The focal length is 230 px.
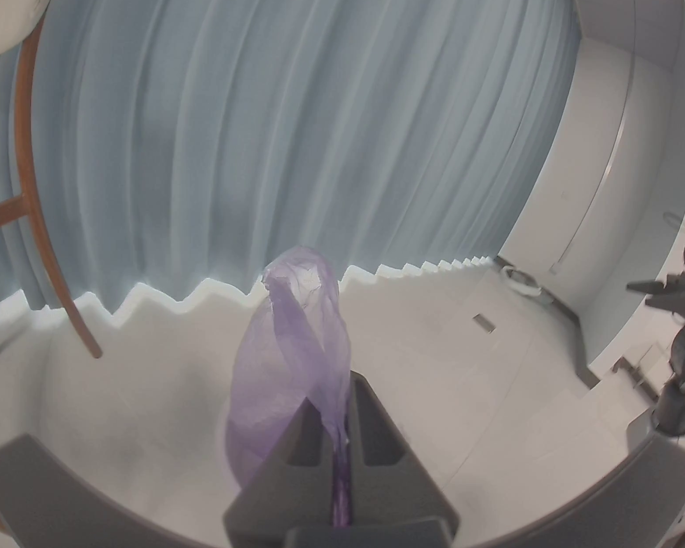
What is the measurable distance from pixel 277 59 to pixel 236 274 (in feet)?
1.850

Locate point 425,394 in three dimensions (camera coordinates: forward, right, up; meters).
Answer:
(0.590, 0.235, -0.345)

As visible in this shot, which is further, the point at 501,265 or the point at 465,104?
the point at 501,265

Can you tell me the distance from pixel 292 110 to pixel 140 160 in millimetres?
369

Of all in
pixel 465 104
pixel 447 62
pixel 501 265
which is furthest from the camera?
pixel 501 265

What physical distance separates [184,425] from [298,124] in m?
0.725

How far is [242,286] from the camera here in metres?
0.657

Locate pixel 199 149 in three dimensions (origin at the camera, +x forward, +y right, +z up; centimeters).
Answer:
(39.9, -31.0, 26.6)

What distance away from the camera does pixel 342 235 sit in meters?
0.780

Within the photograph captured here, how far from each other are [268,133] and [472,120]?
86.7 centimetres

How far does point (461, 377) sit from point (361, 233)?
2.015ft

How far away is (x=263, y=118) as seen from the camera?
41.1 cm

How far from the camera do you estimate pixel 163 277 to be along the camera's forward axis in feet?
1.663

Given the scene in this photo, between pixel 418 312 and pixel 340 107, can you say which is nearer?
pixel 340 107

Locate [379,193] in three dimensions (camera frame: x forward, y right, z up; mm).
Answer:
(804, 138, 296)

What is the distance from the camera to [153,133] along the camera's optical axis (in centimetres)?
31.7

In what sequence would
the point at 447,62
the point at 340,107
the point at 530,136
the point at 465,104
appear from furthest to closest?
the point at 530,136
the point at 465,104
the point at 447,62
the point at 340,107

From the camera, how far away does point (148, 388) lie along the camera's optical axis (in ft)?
1.193

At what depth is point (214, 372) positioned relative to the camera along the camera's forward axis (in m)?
0.464

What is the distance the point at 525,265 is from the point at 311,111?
2265 mm

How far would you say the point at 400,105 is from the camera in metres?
0.555

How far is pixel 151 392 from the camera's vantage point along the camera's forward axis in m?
0.361

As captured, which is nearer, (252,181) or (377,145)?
(252,181)
